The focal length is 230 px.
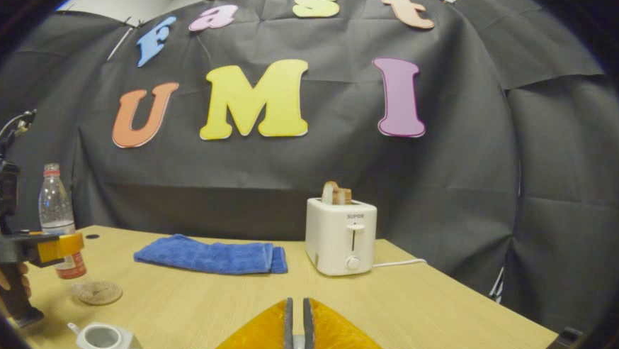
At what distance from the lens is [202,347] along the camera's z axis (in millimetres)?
180

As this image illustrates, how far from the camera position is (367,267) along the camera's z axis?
453 millimetres

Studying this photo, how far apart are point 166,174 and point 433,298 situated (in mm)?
867

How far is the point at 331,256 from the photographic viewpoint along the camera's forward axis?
445 millimetres

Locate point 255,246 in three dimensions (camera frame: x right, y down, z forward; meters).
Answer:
(-0.139, 0.206, 0.562)

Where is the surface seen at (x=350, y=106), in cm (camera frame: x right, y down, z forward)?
(12.6, -24.1, 69.2)

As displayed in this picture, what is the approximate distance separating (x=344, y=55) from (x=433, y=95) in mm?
325

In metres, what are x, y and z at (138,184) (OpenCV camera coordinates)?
(-0.639, 0.008, 0.711)

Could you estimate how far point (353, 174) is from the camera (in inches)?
27.52

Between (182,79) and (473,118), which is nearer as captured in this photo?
(473,118)

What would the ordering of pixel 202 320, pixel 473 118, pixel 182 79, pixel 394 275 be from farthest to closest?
pixel 182 79
pixel 473 118
pixel 394 275
pixel 202 320

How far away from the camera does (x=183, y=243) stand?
0.55 meters

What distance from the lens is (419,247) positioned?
668 millimetres

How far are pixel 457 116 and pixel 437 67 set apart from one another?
21.5 centimetres

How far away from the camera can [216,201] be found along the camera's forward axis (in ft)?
2.34

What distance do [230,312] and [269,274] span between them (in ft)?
0.56

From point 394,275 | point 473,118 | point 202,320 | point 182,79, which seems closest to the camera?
point 202,320

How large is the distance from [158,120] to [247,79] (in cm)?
37.7

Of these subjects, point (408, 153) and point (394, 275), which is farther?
point (408, 153)

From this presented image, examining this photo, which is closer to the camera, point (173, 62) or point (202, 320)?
point (202, 320)

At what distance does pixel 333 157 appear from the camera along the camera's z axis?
27.52 inches

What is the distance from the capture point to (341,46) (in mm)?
716

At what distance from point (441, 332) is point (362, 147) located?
1.912 feet
